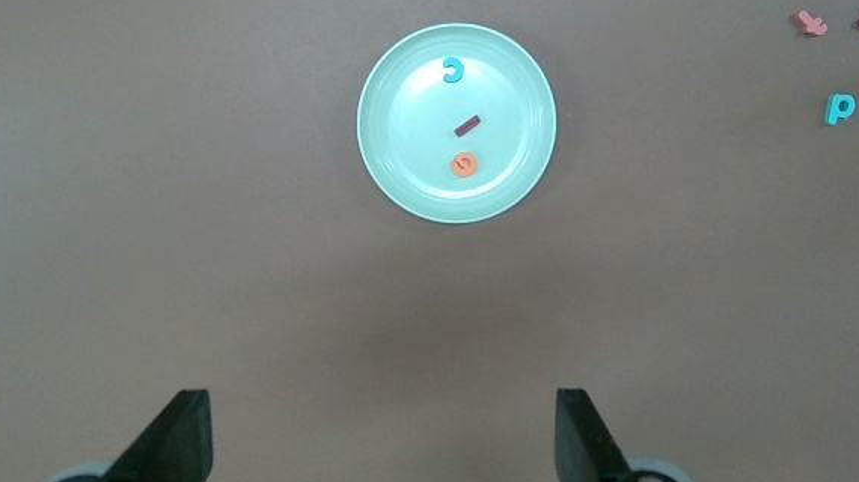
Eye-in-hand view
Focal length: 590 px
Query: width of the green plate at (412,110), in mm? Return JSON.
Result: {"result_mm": 196}
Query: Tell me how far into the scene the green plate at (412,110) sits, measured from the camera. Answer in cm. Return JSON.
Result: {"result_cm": 59.5}
